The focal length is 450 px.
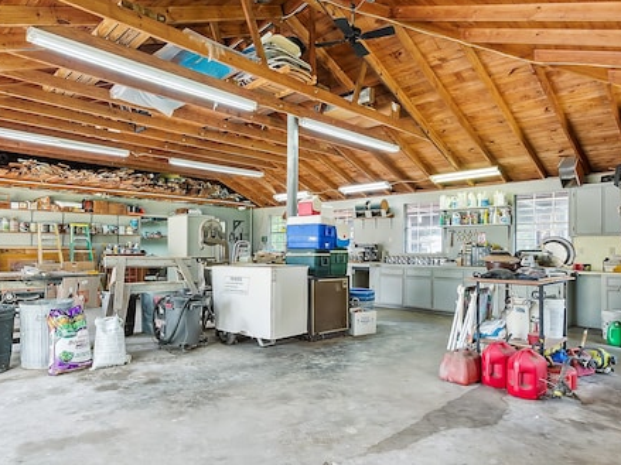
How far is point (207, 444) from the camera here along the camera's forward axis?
9.10 ft

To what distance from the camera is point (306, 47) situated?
22.1 ft

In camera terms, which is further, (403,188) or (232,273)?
(403,188)

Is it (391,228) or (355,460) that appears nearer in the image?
(355,460)

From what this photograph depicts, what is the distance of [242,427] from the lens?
121 inches

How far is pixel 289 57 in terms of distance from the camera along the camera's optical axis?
5551 millimetres

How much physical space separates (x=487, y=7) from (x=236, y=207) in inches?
406

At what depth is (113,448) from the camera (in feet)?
8.74

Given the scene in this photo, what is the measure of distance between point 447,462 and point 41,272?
5.73 metres

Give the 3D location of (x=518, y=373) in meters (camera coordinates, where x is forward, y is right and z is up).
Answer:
(3.90, 1.74, -1.20)

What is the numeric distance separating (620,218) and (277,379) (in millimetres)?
6344

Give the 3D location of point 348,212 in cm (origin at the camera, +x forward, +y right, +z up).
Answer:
(1178, 96, 50)

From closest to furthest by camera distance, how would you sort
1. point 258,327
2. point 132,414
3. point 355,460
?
point 355,460 → point 132,414 → point 258,327

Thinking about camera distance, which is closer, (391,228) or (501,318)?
(501,318)

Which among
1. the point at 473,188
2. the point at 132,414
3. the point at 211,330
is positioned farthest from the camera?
the point at 473,188

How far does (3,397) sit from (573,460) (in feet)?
13.8

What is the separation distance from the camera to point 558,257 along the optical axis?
18.0 feet

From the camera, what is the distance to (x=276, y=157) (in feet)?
33.7

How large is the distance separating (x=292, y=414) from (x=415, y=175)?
767 centimetres

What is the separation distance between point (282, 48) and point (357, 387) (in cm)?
399

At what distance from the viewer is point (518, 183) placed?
906 centimetres

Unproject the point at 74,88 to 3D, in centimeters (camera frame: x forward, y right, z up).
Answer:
(590, -320, 195)

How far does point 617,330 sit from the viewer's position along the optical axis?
613 centimetres
